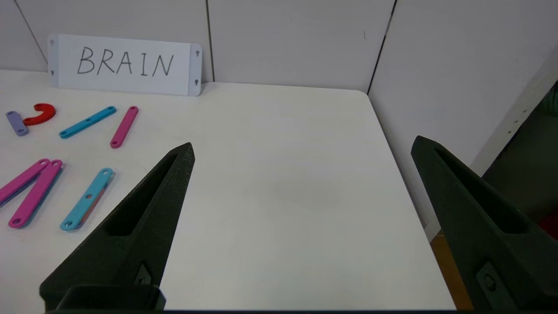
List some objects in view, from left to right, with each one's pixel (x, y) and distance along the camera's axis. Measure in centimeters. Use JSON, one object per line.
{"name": "pink plastic strip", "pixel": [15, 186], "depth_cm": 42.7}
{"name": "blue plastic strip", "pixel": [16, 121], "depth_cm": 54.3}
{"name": "pink plastic strip", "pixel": [39, 189], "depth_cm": 42.4}
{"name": "red curved plastic piece", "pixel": [49, 111], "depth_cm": 57.2}
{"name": "white sign", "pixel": [75, 61], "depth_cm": 63.9}
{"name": "blue plastic strip", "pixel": [76, 217], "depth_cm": 39.4}
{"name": "blue plastic strip", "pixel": [82, 125], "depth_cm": 54.7}
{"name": "pink plastic strip", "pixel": [117, 141], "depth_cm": 52.0}

